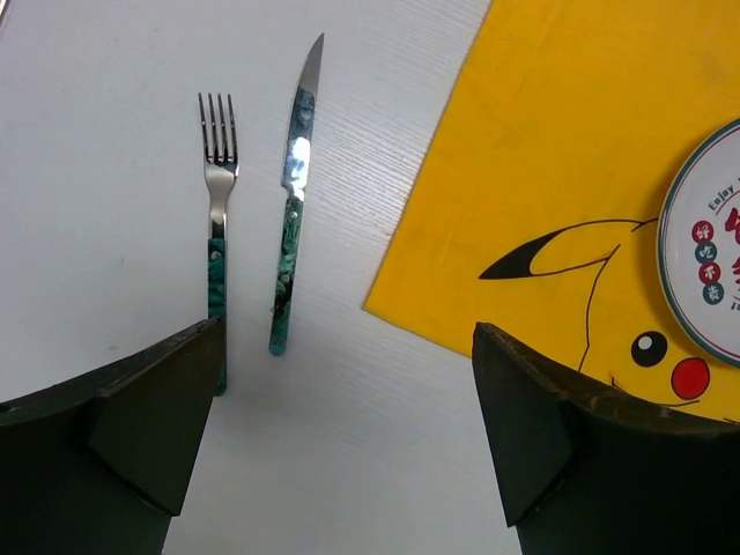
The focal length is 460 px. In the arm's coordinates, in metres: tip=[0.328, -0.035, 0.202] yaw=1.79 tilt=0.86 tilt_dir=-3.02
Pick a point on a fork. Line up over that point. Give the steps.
Fork: pixel (220, 153)
Going straight down, the gripper lands at: (327, 297)
Gap right in the image ≈ -0.077 m
Gap up in the image ≈ 0.103 m
Image right, in the arm's axes = (cos(yaw), sin(yaw)) = (cos(1.79), sin(1.79)) = (-0.217, 0.976)
Image up, in the arm's axes = (-sin(yaw), cos(yaw)) = (-0.976, -0.217)
Move = gap right × image right + gap up × image up = -0.077 × (-0.217, 0.976) + 0.103 × (-0.976, -0.217) = (-0.084, -0.098) m
New position = tip + move = (0.328, -0.035) + (-0.084, -0.098) = (0.244, -0.133) m
Distance to move = √((-0.084)² + (-0.098)²) = 0.129 m
Lined up before moving (within 0.02 m)? 0.129 ≥ 0.02, so no
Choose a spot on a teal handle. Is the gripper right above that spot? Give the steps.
Teal handle: pixel (294, 207)
Going straight down, the gripper lands at: (327, 297)
Gap right in the image ≈ -0.024 m
Gap up in the image ≈ 0.065 m
Image right, in the arm's axes = (cos(yaw), sin(yaw)) = (cos(1.79), sin(1.79)) = (-0.217, 0.976)
Image up, in the arm's axes = (-sin(yaw), cos(yaw)) = (-0.976, -0.217)
Move = gap right × image right + gap up × image up = -0.024 × (-0.217, 0.976) + 0.065 × (-0.976, -0.217) = (-0.058, -0.038) m
New position = tip + move = (0.328, -0.035) + (-0.058, -0.038) = (0.270, -0.073) m
Distance to move = √((-0.058)² + (-0.038)²) = 0.069 m
Lined up (within 0.02 m)? 0.069 ≥ 0.02, so no
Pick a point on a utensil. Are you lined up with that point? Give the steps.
Utensil: pixel (304, 103)
Going straight down, the gripper lands at: (327, 297)
Gap right in the image ≈ -0.017 m
Gap up in the image ≈ 0.140 m
Image right, in the arm's axes = (cos(yaw), sin(yaw)) = (cos(1.79), sin(1.79)) = (-0.217, 0.976)
Image up, in the arm's axes = (-sin(yaw), cos(yaw)) = (-0.976, -0.217)
Move = gap right × image right + gap up × image up = -0.017 × (-0.217, 0.976) + 0.140 × (-0.976, -0.217) = (-0.133, -0.047) m
New position = tip + move = (0.328, -0.035) + (-0.133, -0.047) = (0.195, -0.082) m
Distance to move = √((-0.133)² + (-0.047)²) = 0.141 m
Lined up (within 0.02 m)? 0.141 ≥ 0.02, so no
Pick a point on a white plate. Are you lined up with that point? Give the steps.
White plate: pixel (700, 216)
Going straight down, the gripper lands at: (327, 297)
Gap right in the image ≈ 0.288 m
Gap up in the image ≈ 0.062 m
Image right, in the arm's axes = (cos(yaw), sin(yaw)) = (cos(1.79), sin(1.79)) = (-0.217, 0.976)
Image up, in the arm's axes = (-sin(yaw), cos(yaw)) = (-0.976, -0.217)
Move = gap right × image right + gap up × image up = 0.288 × (-0.217, 0.976) + 0.062 × (-0.976, -0.217) = (-0.123, 0.268) m
New position = tip + move = (0.328, -0.035) + (-0.123, 0.268) = (0.205, 0.233) m
Distance to move = √((-0.123)² + 0.268²) = 0.295 m
Lined up (within 0.02 m)? 0.295 ≥ 0.02, so no
